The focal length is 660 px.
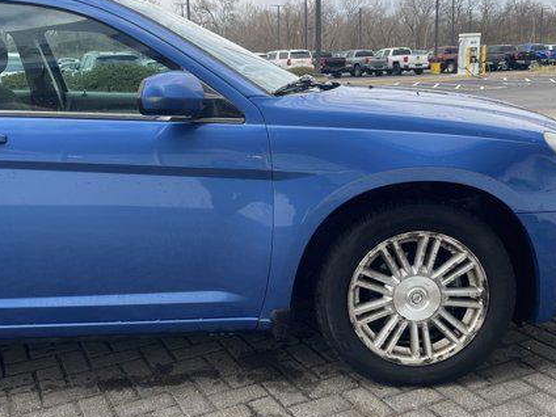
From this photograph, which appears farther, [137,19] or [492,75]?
[492,75]

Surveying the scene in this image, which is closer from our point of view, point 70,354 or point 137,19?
point 137,19

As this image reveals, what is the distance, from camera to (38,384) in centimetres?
295

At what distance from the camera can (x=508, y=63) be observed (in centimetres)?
4678

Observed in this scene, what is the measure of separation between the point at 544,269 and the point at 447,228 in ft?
1.48

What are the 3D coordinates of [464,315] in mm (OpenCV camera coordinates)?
(793, 454, 2879)

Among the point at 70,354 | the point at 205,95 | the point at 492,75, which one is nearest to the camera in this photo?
the point at 205,95

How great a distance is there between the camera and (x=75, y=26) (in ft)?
8.67

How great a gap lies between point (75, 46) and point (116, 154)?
0.52 meters

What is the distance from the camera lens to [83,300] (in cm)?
264

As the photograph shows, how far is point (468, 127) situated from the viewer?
108 inches

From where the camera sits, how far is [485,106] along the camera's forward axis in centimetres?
323

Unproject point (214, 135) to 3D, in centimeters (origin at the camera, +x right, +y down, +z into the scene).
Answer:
(-25, -28, 256)

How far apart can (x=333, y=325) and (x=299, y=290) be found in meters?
0.22

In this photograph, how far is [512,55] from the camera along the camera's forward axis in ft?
152

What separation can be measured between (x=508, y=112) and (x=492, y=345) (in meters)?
1.09

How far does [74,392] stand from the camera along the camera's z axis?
9.45 feet

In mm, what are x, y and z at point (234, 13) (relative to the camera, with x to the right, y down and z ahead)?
(-5306, -23473, 79234)

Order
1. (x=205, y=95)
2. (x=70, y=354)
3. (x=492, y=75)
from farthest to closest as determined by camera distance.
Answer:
1. (x=492, y=75)
2. (x=70, y=354)
3. (x=205, y=95)

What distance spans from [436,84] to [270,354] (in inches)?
1156

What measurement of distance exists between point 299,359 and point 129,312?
91cm

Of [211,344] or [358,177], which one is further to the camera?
[211,344]

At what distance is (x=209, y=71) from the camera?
2.65 m
